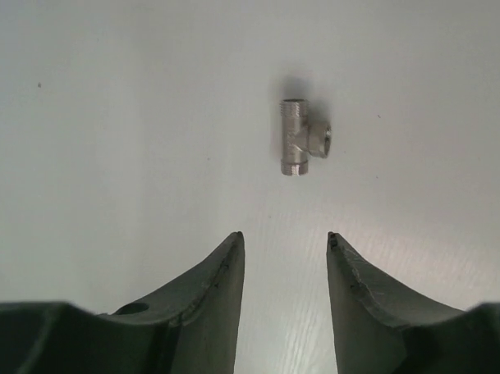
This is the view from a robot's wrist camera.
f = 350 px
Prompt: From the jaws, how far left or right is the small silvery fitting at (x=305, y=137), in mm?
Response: 13 mm right, approximately.

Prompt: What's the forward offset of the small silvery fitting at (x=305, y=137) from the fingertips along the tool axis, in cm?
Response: 10.2 cm forward.

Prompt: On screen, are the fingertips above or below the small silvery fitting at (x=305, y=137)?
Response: In the frame, the fingertips are below the small silvery fitting at (x=305, y=137).

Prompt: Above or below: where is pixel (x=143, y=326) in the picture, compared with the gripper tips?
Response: In the picture, pixel (x=143, y=326) is below the gripper tips.

